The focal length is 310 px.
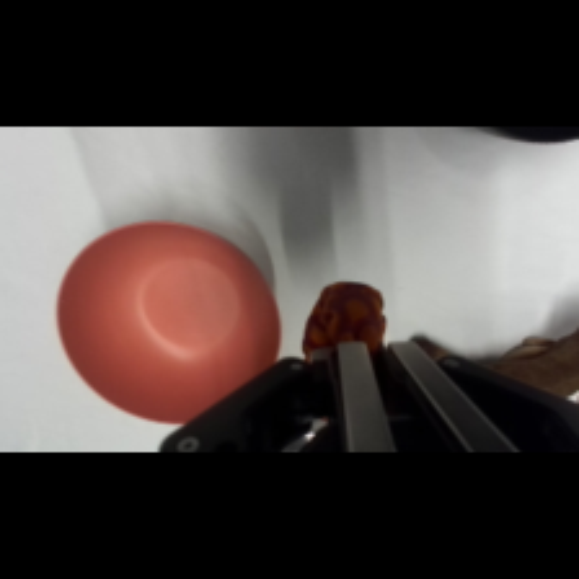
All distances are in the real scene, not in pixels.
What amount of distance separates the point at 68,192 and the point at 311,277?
0.225 meters

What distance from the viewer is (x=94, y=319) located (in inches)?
10.50

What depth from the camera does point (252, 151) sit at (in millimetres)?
263

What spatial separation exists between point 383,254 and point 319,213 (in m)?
0.072

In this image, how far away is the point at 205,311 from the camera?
305mm

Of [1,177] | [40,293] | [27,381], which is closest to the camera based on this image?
[1,177]

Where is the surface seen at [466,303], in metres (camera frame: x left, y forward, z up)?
(-0.175, 0.311, -0.010)

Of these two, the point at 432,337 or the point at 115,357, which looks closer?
the point at 115,357

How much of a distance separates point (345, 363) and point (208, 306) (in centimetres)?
22.1

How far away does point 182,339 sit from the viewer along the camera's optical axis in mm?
312

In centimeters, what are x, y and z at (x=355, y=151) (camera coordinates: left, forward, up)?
(-5.5, 26.5, 12.1)

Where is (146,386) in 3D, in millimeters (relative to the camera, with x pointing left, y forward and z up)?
(133, 288, -86)

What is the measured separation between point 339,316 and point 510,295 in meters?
0.261

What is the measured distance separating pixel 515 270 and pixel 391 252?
12.5 cm

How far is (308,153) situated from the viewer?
0.265m

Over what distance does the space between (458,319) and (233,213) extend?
0.244 metres

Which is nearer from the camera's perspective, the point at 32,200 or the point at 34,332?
the point at 32,200

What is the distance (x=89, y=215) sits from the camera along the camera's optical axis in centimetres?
27.5

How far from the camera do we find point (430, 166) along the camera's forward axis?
27.1 centimetres

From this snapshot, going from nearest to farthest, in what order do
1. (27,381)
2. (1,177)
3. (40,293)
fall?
(1,177) → (40,293) → (27,381)

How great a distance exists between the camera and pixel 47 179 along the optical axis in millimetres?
265

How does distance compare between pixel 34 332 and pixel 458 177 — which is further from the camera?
pixel 34 332

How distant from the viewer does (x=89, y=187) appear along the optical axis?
0.879ft
